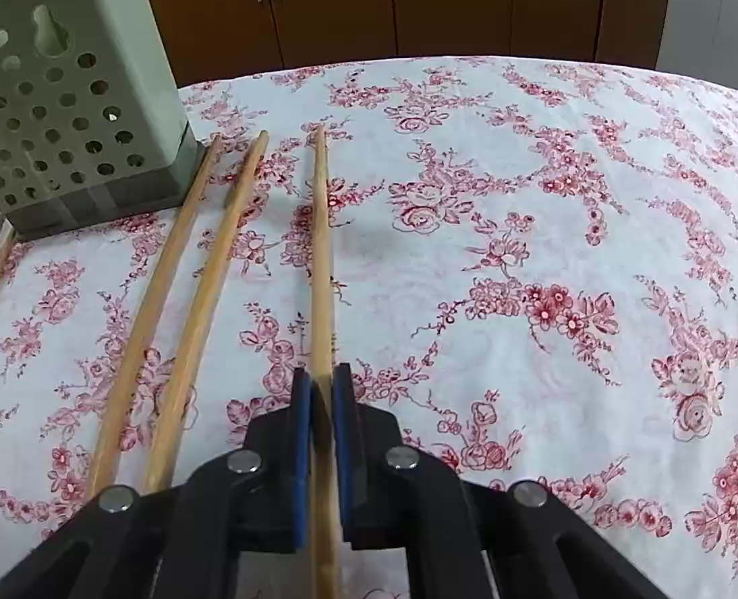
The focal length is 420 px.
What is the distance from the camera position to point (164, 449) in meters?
0.118

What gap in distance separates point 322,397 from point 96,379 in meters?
0.091

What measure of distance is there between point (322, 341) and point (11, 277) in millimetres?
189

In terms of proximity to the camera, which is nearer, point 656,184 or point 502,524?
point 502,524

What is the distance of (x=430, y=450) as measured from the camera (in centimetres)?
12.0

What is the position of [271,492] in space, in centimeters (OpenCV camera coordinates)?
(-1.8, 3.8, 7.4)

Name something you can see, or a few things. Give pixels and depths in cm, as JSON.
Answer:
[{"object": "grey-green perforated utensil holder", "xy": [54, 123], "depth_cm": 13.7}, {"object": "floral tablecloth", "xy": [560, 244], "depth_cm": 16.6}]

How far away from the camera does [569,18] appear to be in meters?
1.107

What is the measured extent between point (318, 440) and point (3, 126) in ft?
0.662

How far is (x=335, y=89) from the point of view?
0.834 ft

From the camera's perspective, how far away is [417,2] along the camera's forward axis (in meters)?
1.060

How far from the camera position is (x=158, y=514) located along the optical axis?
0.065m

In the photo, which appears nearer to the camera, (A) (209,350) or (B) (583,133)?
(A) (209,350)

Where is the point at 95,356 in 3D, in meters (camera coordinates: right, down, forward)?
(-0.110, 0.025, 0.140)

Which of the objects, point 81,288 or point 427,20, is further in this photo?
point 427,20

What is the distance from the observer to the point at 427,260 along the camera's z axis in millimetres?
164

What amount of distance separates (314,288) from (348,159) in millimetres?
86

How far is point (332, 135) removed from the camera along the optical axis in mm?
220
